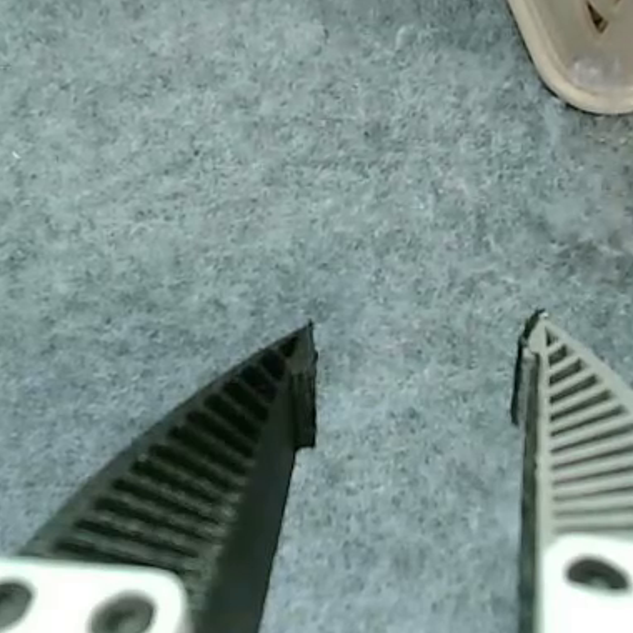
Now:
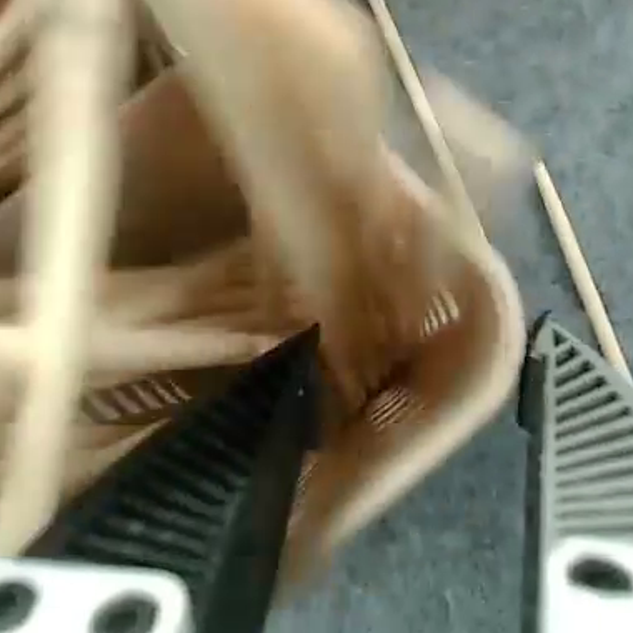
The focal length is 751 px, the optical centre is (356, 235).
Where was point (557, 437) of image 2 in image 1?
on the gripper
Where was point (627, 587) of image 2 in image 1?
on the gripper
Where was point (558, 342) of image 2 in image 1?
on the gripper
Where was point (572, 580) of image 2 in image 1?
on the gripper
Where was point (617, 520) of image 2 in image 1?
on the gripper
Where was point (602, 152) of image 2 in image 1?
out of view
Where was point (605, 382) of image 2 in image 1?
on the gripper
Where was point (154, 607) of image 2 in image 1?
on the gripper
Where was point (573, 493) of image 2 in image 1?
on the gripper
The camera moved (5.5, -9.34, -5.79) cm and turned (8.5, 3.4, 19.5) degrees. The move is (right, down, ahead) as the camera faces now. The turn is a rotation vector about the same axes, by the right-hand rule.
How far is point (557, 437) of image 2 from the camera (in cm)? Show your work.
Same point in image 1: it moves with the camera, so can't triangulate
Depth ≈ 10.0 cm
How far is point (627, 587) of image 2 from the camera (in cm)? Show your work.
Same point in image 1: it moves with the camera, so can't triangulate
Depth ≈ 7.4 cm
